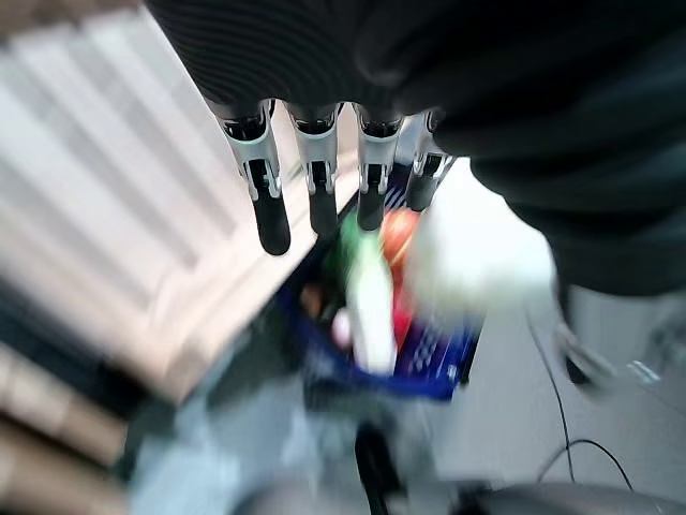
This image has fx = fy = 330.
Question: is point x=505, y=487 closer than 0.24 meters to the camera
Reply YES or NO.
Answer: NO

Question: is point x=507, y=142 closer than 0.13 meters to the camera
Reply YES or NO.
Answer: YES

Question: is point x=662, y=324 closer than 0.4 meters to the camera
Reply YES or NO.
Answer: YES

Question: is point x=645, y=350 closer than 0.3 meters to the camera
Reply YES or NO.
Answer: YES

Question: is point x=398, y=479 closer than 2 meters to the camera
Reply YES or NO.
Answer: YES

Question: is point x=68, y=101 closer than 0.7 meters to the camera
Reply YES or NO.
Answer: YES

